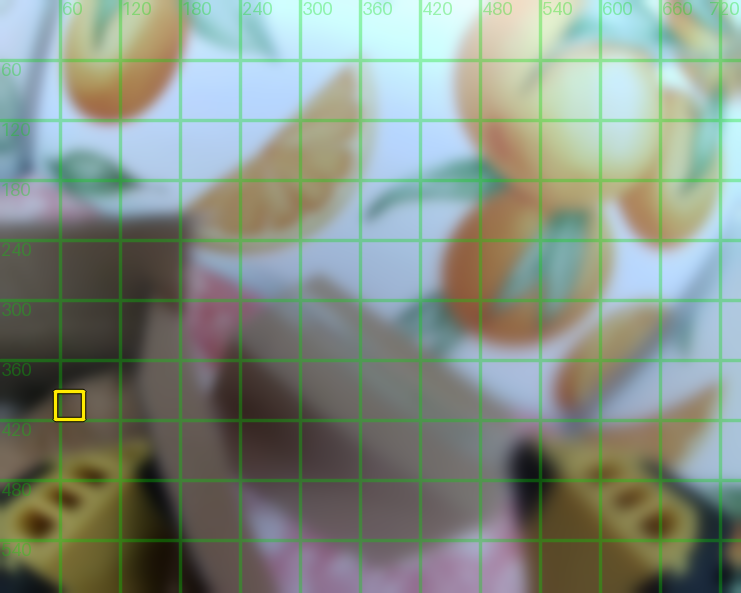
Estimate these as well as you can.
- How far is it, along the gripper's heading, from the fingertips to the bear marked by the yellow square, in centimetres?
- around 2.5 cm
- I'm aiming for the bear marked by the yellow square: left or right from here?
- left
